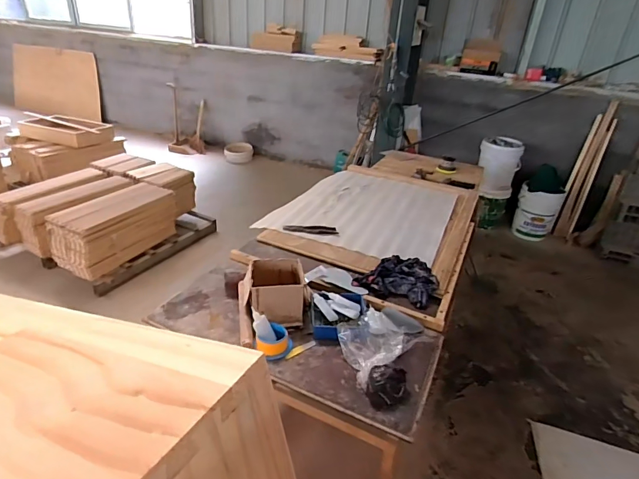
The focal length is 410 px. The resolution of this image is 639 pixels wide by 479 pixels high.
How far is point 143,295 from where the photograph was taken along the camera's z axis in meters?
2.482

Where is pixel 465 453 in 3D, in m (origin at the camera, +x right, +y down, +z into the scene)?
(0.565, 0.827, 1.606)

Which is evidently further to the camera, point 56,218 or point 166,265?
point 166,265

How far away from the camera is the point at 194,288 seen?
1138mm

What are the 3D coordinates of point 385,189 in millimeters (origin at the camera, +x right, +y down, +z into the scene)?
(301, -228, 1866)

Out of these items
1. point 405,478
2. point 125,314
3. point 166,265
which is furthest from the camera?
point 166,265

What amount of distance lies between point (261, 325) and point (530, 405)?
142.3cm

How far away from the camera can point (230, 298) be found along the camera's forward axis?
1107 millimetres

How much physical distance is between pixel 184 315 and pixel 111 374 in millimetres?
839

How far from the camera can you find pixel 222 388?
22.5 centimetres

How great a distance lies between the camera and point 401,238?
4.694ft

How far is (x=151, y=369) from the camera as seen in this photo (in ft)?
0.820

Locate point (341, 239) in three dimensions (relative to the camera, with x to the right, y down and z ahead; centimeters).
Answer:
(7.7, 0.0, 140.8)

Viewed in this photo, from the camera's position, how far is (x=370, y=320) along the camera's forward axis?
103.7 cm

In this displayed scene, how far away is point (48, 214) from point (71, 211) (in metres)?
0.142

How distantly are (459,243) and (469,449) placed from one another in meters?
0.835

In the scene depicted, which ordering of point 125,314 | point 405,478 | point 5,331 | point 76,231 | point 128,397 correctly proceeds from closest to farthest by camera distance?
point 128,397 → point 5,331 → point 405,478 → point 76,231 → point 125,314

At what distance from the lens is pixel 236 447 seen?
0.761ft

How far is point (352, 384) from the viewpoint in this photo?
0.903 meters

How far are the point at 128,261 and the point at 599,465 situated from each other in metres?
2.364

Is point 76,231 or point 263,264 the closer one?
point 263,264

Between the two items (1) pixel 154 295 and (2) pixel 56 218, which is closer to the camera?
(2) pixel 56 218

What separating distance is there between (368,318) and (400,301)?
0.182 metres
